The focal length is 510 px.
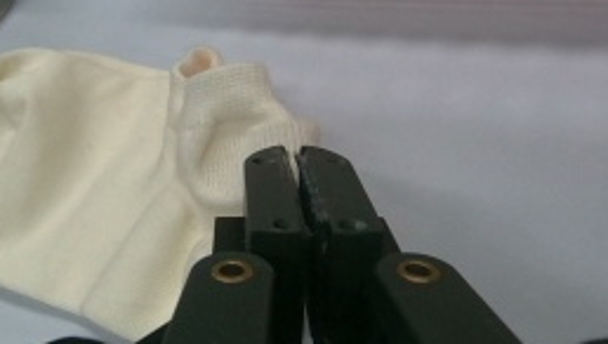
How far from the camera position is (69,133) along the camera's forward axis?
15.5 centimetres

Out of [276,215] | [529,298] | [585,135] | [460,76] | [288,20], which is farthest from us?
[288,20]

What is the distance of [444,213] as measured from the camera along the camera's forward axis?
0.13 meters

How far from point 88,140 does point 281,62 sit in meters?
0.07

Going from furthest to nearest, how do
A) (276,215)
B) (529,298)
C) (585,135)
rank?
(585,135) → (529,298) → (276,215)

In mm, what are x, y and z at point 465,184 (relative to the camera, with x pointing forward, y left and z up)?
(135, -41, -3)

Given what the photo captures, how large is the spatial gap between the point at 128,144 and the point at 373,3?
0.10m

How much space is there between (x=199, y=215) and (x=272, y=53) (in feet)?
0.29

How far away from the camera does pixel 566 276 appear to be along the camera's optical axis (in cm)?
11.6

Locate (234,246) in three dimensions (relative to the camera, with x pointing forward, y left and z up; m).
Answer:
(0.081, 0.011, -0.012)

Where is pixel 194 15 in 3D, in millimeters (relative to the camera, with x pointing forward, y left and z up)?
(210, 46, 66)

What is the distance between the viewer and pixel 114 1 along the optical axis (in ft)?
0.76

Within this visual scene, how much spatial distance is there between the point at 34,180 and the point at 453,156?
0.383 feet

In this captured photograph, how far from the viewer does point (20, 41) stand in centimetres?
23.2

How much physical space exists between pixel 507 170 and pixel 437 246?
2.8 centimetres

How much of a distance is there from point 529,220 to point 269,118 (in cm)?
6.5

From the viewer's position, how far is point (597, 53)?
0.15m

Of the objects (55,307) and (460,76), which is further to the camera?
(460,76)

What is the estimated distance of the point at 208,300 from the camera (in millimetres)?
64

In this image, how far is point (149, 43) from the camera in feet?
0.67

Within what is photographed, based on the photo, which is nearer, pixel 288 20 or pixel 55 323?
pixel 55 323

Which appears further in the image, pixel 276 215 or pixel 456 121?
pixel 456 121

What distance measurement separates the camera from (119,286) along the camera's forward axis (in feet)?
0.35
